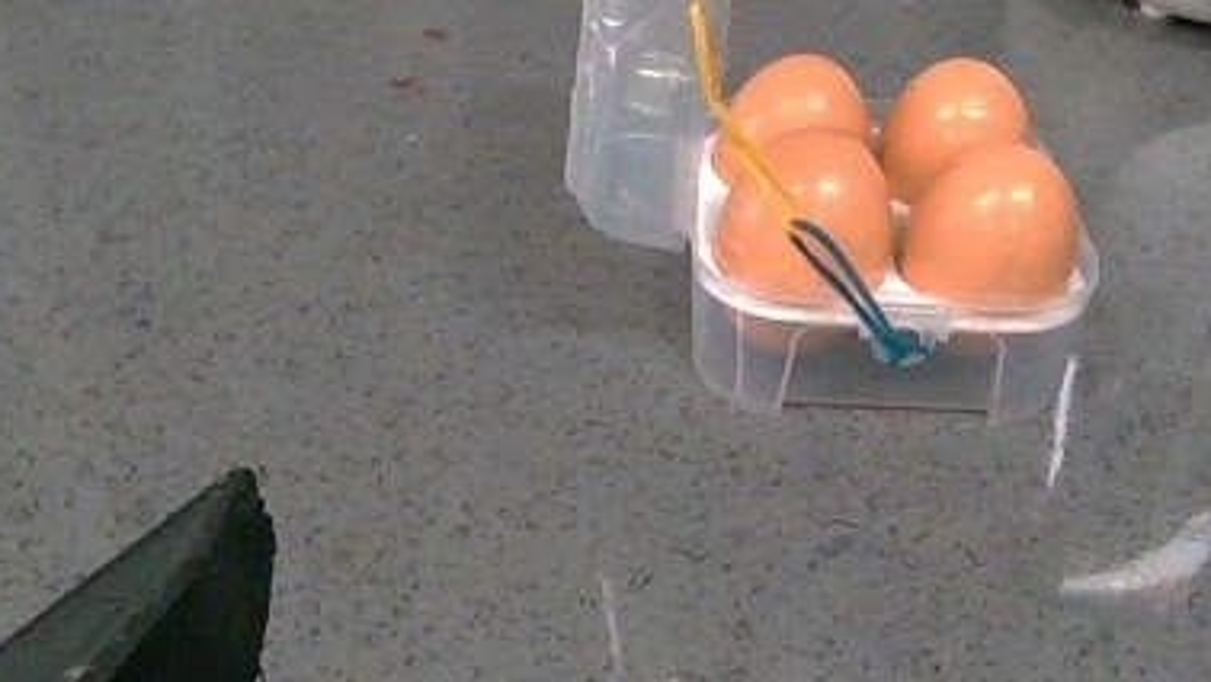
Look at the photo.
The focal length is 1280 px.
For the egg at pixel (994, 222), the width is 4.0 centimeters.
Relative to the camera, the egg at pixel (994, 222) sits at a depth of 29.9 centimeters.
